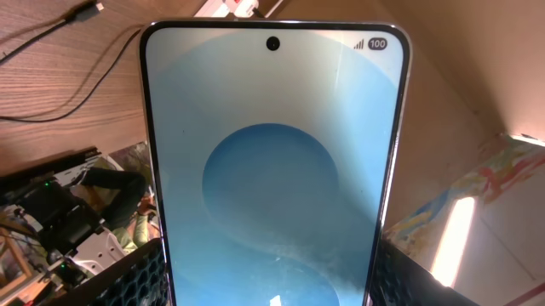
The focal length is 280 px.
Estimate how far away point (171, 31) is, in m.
0.069
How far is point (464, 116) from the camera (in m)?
0.834
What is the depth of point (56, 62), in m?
0.320
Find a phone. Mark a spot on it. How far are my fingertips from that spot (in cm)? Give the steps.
Where the fingertips would meet: at (270, 251), depth ~ 9.5 cm
Phone: at (273, 94), depth ~ 7.3 cm
Forward = object depth - fingertip depth = 7.3 - 9.5 = -2.2 cm
Right of the fingertips ~ 0.1 cm
Down from the fingertips ~ -4.9 cm
Distance = sqrt(forward**2 + right**2 + down**2) = sqrt((-2.2)**2 + 0.1**2 + (-4.9)**2) = 5.4 cm
